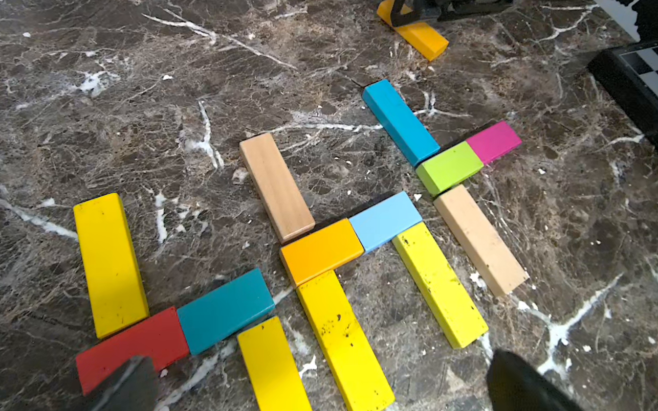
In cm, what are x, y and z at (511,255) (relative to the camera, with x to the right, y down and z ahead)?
(15.5, 3.9, 30.5)

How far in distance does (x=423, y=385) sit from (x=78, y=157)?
313 mm

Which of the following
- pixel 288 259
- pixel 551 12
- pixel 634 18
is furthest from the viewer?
pixel 634 18

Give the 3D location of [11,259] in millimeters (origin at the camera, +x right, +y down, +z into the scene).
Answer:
(-220, 35, 234)

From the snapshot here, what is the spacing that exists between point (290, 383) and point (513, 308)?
0.195 metres

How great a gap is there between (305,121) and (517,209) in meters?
0.221

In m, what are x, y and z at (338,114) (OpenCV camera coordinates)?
(0.009, -0.087, 0.341)

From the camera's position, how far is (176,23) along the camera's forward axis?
34.3cm

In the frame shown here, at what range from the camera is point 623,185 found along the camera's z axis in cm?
38.5

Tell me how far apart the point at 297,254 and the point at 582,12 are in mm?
568

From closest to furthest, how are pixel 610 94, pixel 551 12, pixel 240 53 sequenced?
pixel 240 53 → pixel 610 94 → pixel 551 12

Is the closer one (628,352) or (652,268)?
(628,352)

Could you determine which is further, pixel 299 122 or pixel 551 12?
pixel 551 12

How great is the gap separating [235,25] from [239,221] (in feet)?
0.704

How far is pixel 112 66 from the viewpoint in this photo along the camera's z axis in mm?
307

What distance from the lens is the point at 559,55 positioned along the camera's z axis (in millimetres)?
456

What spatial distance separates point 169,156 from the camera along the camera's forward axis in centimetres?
28.6

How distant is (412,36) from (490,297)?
27.9 centimetres

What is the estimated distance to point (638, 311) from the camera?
1.072 ft

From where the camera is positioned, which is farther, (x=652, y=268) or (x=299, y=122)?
(x=652, y=268)

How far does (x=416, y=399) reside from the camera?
258 mm

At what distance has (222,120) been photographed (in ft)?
1.017

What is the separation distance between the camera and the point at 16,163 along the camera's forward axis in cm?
25.7
